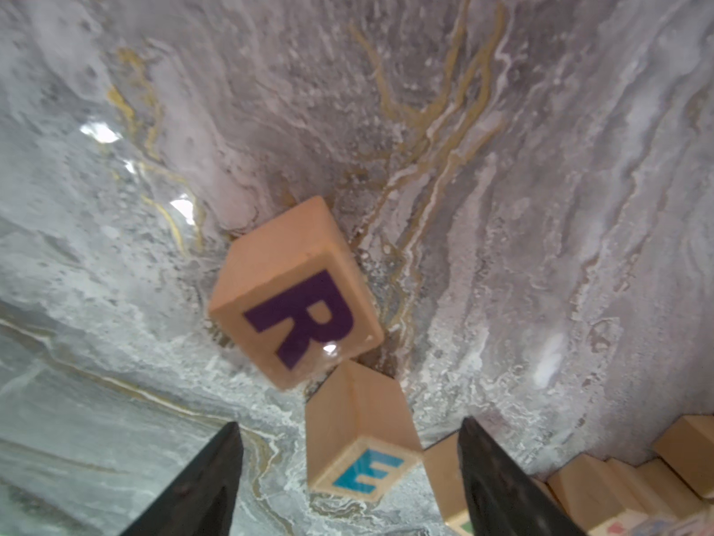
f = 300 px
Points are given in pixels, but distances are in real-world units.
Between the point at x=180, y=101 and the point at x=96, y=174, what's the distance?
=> They're about 0.027 m apart.
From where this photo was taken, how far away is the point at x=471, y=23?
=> 0.071 m from the camera.
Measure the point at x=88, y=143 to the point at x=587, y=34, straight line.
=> Somewhere around 0.125 m.
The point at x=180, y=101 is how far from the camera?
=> Depth: 0.067 m.
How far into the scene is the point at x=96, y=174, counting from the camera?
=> Looks like 0.071 m.
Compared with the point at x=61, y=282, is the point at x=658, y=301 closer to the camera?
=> no
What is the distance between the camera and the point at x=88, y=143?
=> I'd estimate 0.068 m.
